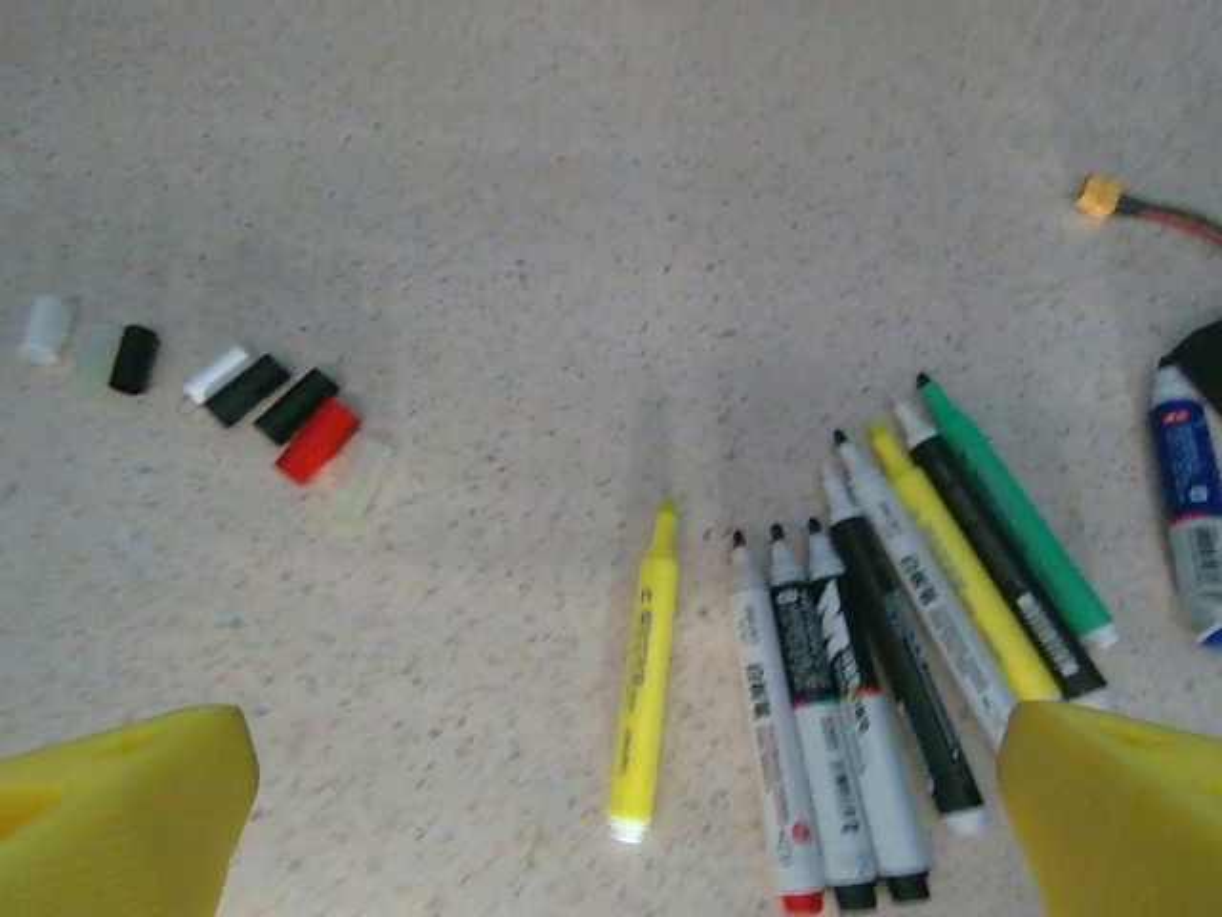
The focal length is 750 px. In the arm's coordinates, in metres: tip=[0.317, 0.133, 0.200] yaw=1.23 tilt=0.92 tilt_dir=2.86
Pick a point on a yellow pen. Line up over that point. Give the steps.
Yellow pen: pixel (644, 667)
Where the gripper would land: (661, 802)
Gap right in the image ≈ -0.005 m
Gap up in the image ≈ 0.044 m
Image right, in the arm's axes = (cos(yaw), sin(yaw)) = (cos(1.23), sin(1.23)) = (0.334, 0.942)
Image up, in the arm's axes = (-sin(yaw), cos(yaw)) = (-0.942, 0.334)
Move = gap right * image right + gap up * image up = -0.005 * (0.334, 0.942) + 0.044 * (-0.942, 0.334) = (-0.043, 0.010) m
New position = tip + move = (0.317, 0.133) + (-0.043, 0.010) = (0.274, 0.143) m
Distance to move = sqrt((-0.043)^2 + 0.010^2) = 0.044 m
Lined up before moving (within 0.02 m)? 0.044 >= 0.02, so no
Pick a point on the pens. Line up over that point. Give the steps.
Pens: pixel (911, 650)
Where the gripper would land: (661, 802)
Gap right in the image ≈ 0.090 m
Gap up in the image ≈ 0.048 m
Image right, in the arm's axes = (cos(yaw), sin(yaw)) = (cos(1.23), sin(1.23)) = (0.334, 0.942)
Image up, in the arm's axes = (-sin(yaw), cos(yaw)) = (-0.942, 0.334)
Move = gap right * image right + gap up * image up = 0.090 * (0.334, 0.942) + 0.048 * (-0.942, 0.334) = (-0.015, 0.101) m
New position = tip + move = (0.317, 0.133) + (-0.015, 0.101) = (0.302, 0.234) m
Distance to move = sqrt((-0.015)^2 + 0.101^2) = 0.102 m
Lined up before moving (within 0.02 m)? 0.102 >= 0.02, so no
